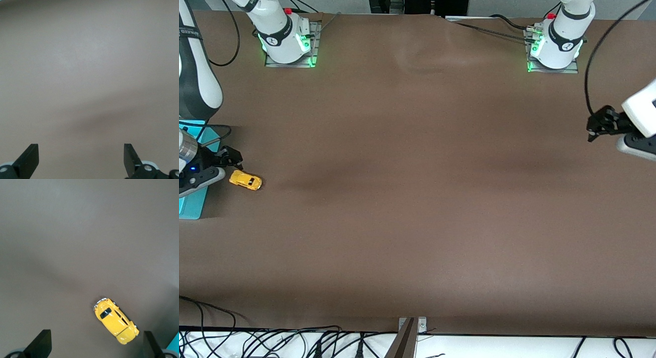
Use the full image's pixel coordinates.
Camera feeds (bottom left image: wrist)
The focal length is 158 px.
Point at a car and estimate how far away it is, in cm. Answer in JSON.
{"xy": [116, 321], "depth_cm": 30.8}
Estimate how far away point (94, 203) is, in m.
0.31
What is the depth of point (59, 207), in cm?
31.4
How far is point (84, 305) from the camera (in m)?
0.34
